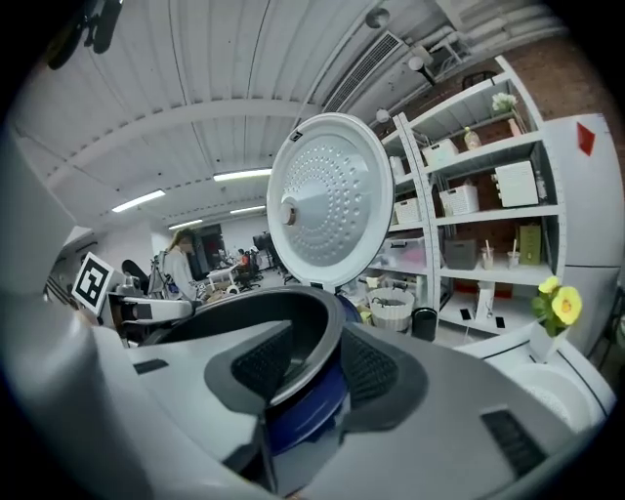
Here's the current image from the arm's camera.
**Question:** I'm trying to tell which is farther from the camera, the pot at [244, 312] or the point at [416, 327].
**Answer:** the point at [416, 327]

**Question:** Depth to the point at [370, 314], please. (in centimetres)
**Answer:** 145.8 cm

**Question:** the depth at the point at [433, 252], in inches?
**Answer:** 40.6 in

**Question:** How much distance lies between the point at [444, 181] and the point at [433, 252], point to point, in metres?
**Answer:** 0.847 m

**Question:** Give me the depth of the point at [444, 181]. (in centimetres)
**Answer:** 117.0 cm

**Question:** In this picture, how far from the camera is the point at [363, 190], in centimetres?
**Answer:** 16.1 cm

